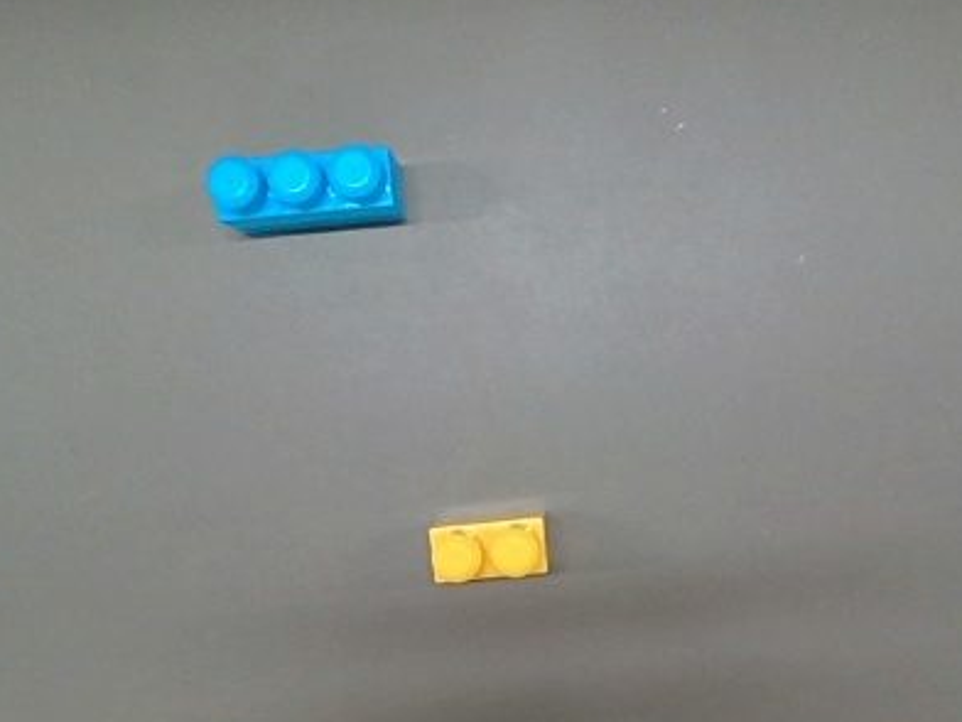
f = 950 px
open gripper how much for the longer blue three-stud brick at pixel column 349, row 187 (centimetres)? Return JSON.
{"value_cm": 4.2}
